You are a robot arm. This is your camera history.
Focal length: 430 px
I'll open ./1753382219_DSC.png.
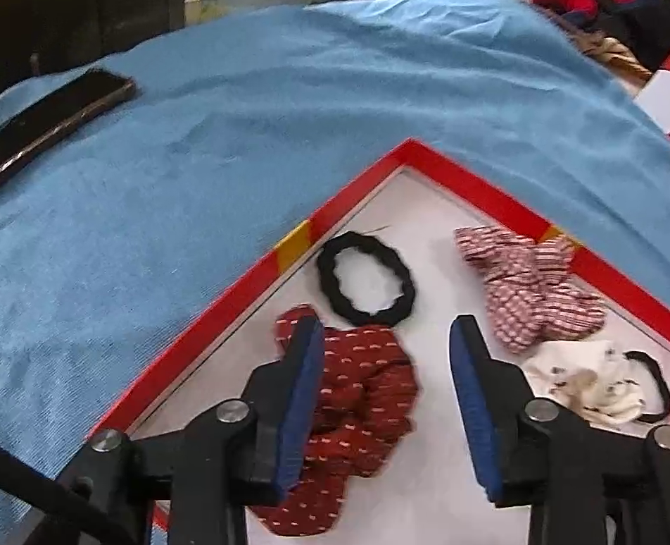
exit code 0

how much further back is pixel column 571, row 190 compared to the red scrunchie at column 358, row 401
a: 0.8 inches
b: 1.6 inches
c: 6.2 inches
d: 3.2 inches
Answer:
c: 6.2 inches
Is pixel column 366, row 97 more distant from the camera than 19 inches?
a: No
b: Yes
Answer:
a: No
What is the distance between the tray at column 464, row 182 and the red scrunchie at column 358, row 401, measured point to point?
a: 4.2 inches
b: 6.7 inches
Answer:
b: 6.7 inches
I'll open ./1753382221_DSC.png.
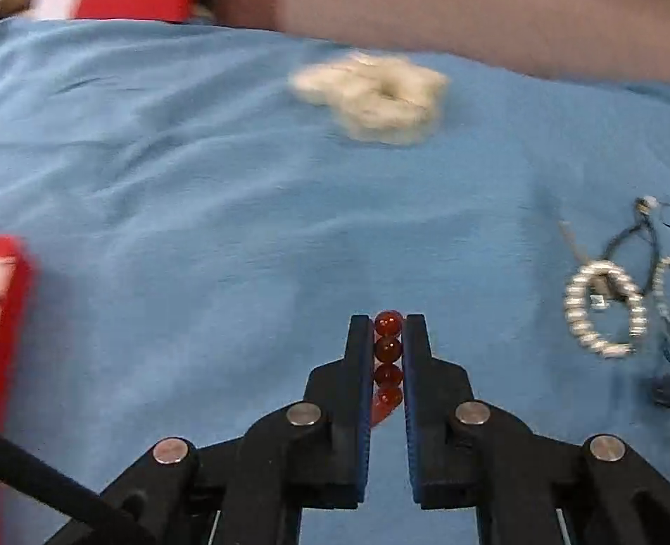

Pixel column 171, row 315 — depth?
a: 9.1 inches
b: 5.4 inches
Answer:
a: 9.1 inches
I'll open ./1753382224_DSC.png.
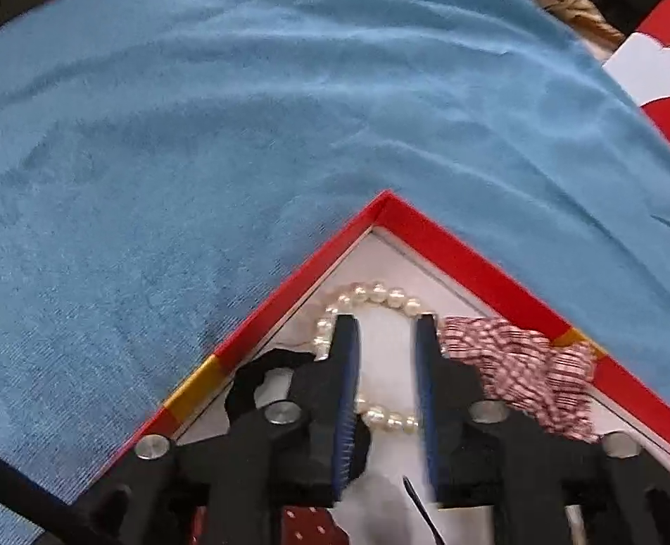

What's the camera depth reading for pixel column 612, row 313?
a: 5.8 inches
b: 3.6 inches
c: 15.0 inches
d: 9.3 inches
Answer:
d: 9.3 inches
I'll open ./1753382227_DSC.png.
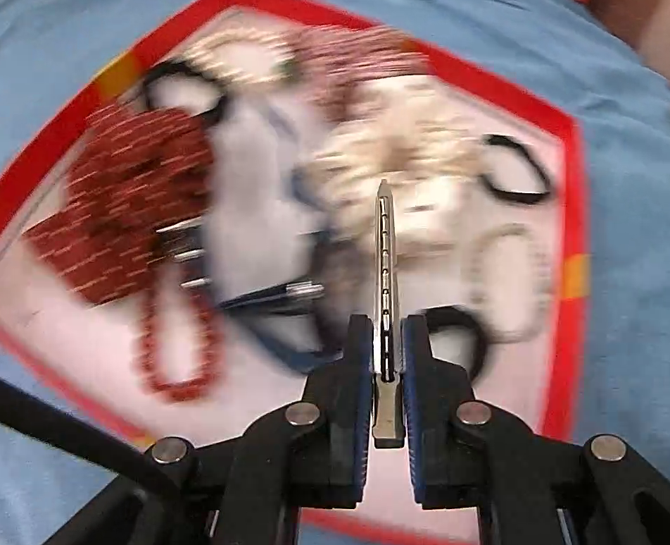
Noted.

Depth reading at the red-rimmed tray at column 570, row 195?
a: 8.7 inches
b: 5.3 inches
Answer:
a: 8.7 inches
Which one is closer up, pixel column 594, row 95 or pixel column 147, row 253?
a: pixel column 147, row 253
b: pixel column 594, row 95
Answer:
a: pixel column 147, row 253
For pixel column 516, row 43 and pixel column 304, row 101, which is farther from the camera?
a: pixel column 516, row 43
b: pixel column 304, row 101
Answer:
a: pixel column 516, row 43
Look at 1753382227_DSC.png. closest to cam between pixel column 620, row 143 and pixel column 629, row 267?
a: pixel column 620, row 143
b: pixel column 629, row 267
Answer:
b: pixel column 629, row 267
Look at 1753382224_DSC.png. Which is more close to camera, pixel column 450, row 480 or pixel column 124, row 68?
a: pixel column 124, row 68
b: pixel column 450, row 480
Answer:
b: pixel column 450, row 480
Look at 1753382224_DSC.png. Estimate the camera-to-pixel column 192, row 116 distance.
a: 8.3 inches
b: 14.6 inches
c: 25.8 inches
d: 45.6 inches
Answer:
a: 8.3 inches
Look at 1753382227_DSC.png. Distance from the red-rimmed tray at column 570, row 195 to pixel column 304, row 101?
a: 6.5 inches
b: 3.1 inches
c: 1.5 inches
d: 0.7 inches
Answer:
a: 6.5 inches
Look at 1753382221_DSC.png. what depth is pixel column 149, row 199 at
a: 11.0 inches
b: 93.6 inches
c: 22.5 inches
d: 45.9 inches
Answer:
a: 11.0 inches
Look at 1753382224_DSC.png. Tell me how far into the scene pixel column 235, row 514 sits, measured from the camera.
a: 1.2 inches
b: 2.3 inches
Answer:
b: 2.3 inches
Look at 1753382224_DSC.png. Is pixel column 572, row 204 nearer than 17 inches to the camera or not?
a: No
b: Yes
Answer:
b: Yes
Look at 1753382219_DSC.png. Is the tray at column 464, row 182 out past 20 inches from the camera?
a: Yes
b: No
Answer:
b: No
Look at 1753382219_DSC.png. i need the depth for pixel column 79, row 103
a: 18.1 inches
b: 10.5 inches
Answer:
b: 10.5 inches
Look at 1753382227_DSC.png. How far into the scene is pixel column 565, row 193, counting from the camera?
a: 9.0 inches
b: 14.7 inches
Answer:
a: 9.0 inches
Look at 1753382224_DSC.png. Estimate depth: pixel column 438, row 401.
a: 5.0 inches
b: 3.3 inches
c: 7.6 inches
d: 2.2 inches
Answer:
b: 3.3 inches
